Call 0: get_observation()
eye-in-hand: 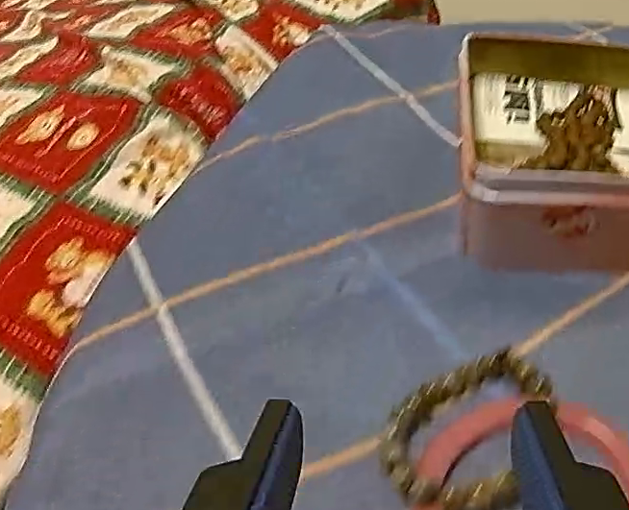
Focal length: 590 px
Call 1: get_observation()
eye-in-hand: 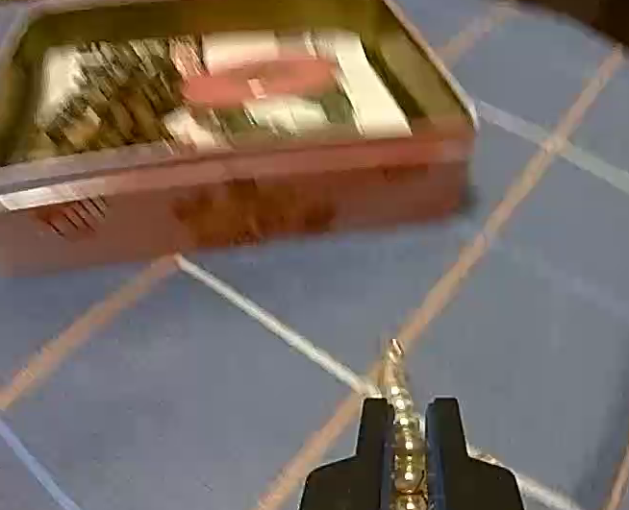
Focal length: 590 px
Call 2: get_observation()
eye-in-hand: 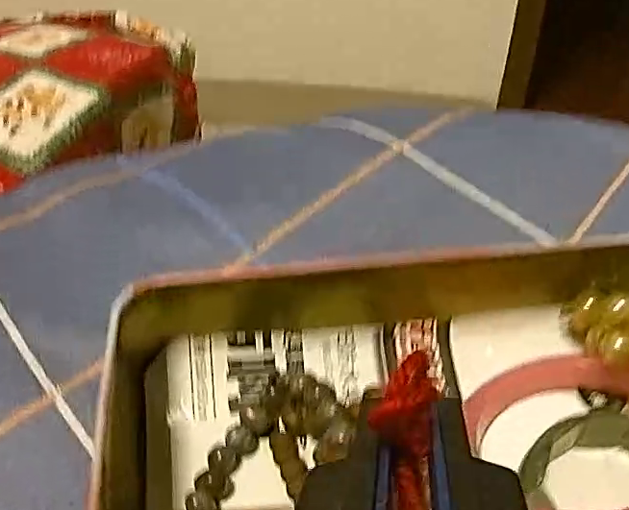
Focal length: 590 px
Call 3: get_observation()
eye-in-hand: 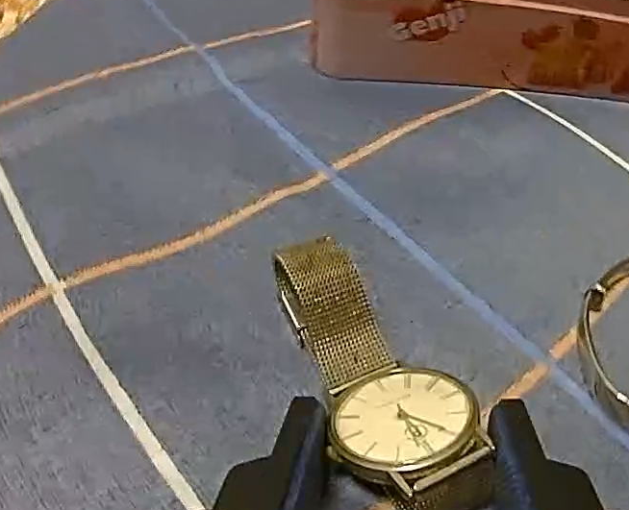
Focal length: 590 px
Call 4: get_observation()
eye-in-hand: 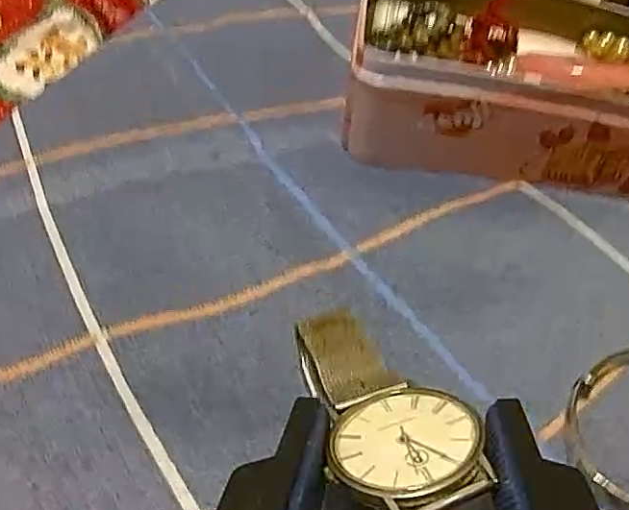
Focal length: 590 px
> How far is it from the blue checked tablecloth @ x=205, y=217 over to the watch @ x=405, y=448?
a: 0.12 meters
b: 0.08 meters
a: 0.12 meters
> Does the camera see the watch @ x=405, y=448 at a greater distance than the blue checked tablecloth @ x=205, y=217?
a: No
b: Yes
a: No
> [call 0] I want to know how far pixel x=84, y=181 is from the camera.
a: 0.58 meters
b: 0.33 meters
b: 0.33 meters
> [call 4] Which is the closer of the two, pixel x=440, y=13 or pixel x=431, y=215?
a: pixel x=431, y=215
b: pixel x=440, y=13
a: pixel x=431, y=215
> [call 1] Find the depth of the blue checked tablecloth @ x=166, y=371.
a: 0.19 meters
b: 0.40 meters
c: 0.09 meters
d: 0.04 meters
a: 0.19 meters
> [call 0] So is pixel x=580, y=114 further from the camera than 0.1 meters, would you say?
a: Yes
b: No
a: Yes
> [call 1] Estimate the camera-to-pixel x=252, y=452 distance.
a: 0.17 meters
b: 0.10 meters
a: 0.17 meters
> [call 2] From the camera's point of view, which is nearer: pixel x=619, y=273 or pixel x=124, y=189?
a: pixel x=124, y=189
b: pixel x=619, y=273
b: pixel x=619, y=273
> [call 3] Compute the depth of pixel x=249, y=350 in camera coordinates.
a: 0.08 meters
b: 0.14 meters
b: 0.14 meters
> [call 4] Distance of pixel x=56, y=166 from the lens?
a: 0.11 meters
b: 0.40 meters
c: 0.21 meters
c: 0.21 meters
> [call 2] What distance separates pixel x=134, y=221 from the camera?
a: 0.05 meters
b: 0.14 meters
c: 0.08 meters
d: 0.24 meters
d: 0.24 meters
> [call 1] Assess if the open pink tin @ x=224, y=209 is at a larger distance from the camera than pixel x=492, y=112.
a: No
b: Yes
a: No
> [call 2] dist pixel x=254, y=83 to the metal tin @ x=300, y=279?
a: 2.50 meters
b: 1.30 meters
b: 1.30 meters
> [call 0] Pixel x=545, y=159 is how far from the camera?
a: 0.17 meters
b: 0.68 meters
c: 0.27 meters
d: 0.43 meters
c: 0.27 meters
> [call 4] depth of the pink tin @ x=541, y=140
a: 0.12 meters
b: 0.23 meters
b: 0.23 meters
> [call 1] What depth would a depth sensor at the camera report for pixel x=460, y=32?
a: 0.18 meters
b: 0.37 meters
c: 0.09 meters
b: 0.37 meters
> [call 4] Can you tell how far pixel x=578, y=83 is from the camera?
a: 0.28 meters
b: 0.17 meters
a: 0.28 meters
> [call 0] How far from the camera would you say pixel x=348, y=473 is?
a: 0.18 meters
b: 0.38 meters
a: 0.18 meters
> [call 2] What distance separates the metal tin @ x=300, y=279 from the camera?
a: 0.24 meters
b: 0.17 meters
b: 0.17 meters
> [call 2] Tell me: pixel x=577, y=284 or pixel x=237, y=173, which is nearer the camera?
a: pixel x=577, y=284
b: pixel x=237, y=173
a: pixel x=577, y=284
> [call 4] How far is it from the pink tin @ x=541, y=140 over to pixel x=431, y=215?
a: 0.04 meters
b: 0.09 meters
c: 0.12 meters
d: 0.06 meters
d: 0.06 meters
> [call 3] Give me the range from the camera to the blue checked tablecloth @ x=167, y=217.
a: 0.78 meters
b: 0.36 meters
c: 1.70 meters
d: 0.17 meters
d: 0.17 meters
